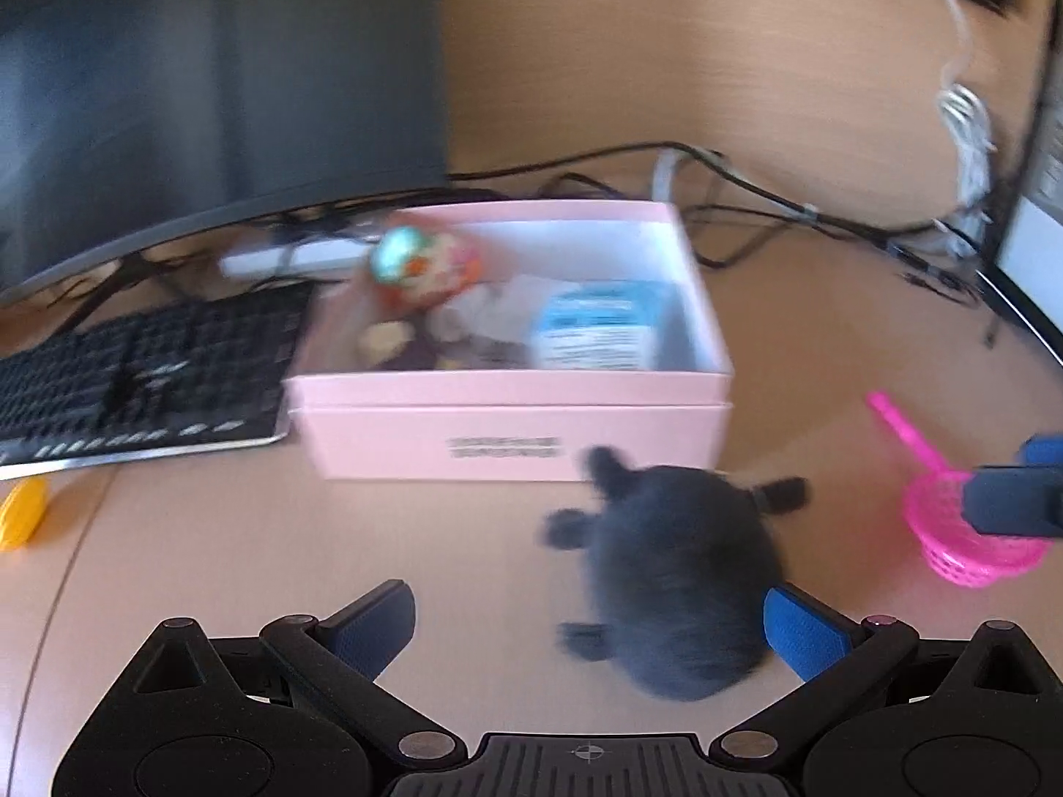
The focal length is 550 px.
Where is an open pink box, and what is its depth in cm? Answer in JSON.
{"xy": [513, 425], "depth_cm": 24.1}
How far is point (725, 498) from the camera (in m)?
0.19
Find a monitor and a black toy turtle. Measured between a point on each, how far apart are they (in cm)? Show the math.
Monitor: at (206, 96), depth ≈ 24.9 cm
Black toy turtle: at (674, 579), depth ≈ 16.8 cm
Difference across the image ≈ 40.9 cm
Depth difference = 24.9 − 16.8 = 8.1 cm
Total distance = √(difference across the image² + depth difference²) = √(40.9² + 8.1²) = 41.7 cm
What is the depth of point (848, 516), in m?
0.26
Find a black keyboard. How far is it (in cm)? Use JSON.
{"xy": [140, 381], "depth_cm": 27.8}
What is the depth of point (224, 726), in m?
0.06
